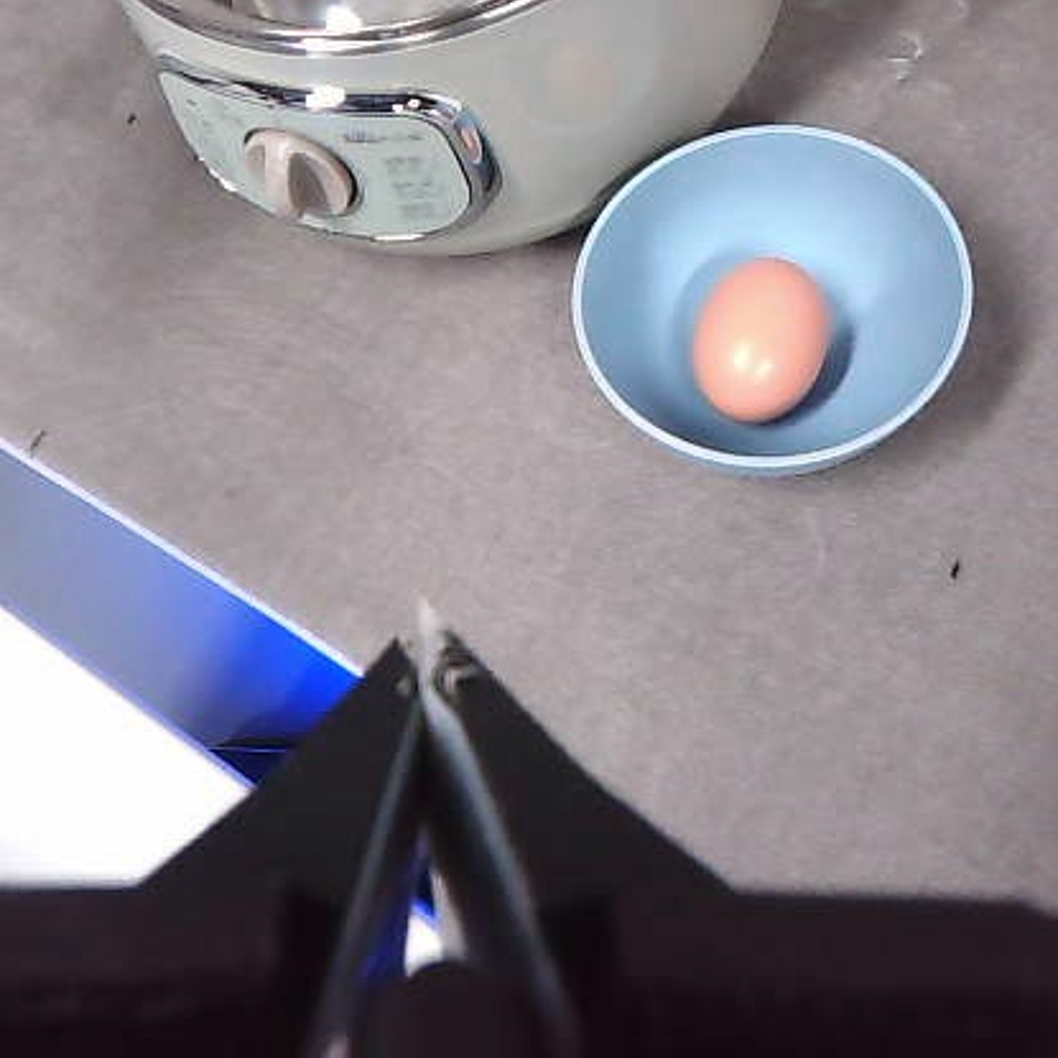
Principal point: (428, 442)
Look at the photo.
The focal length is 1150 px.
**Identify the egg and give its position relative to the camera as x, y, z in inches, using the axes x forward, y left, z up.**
(14.7, -4.3, 1.3)

